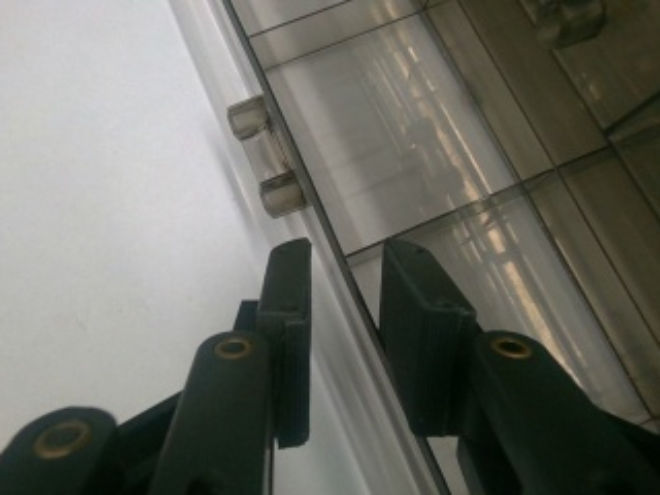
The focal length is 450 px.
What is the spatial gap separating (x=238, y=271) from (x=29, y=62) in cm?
10.2

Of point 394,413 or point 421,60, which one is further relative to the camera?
point 421,60

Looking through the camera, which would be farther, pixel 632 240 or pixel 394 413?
pixel 632 240

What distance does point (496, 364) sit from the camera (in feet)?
0.208

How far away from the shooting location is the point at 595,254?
0.135 meters

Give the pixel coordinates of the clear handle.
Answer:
[269,155]

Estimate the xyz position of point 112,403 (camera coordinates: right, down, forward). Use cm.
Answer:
(-6.1, 4.3, 12.1)

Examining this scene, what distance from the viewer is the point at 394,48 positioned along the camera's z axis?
15.5cm

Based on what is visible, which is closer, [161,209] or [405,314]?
[405,314]

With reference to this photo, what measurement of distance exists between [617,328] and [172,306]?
125mm

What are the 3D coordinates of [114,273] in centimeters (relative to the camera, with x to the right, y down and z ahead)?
(-6.4, 0.8, 12.9)

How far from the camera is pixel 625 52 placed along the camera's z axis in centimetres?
9.7

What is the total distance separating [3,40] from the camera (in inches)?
5.69

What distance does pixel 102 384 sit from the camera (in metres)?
0.121

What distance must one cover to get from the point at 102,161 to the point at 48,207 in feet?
0.070

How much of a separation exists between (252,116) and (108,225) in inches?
2.22

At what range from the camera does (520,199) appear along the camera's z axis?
140 mm

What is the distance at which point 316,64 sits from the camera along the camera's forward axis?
0.151 meters
